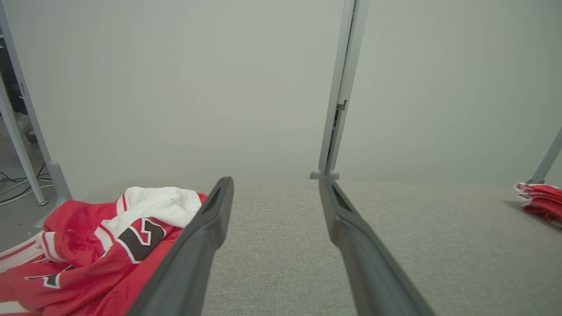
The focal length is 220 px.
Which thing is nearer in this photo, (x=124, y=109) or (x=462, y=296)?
(x=462, y=296)

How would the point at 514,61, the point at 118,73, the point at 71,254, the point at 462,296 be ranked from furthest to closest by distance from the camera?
1. the point at 514,61
2. the point at 118,73
3. the point at 462,296
4. the point at 71,254

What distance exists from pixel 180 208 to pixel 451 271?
333mm

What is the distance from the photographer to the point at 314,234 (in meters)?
0.296

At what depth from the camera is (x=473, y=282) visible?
0.235m

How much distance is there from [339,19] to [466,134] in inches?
24.59

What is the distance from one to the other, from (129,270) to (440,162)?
0.976 meters

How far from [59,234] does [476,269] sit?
1.509 feet

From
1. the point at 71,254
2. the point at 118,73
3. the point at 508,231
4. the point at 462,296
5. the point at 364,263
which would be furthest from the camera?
the point at 118,73

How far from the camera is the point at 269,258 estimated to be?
25.4 centimetres

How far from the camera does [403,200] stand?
15.59 inches

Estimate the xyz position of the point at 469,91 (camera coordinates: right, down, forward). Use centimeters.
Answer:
(63.9, -21.4, 71.0)

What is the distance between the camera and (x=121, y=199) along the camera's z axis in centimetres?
28.7

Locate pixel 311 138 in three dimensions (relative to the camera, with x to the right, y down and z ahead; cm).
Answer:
(10.8, -5.4, 74.5)

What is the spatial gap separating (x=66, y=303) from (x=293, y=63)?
65.3 cm

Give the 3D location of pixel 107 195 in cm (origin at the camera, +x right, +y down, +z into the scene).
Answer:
(-31.3, 7.5, 38.4)

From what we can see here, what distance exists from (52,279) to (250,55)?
610mm

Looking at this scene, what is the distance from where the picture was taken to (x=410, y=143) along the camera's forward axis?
0.775 meters

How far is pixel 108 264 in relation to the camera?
0.172 metres

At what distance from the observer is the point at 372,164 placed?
80.1cm

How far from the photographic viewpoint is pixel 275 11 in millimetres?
586

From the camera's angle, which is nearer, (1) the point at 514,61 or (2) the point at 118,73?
(2) the point at 118,73

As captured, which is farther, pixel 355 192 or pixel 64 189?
pixel 64 189
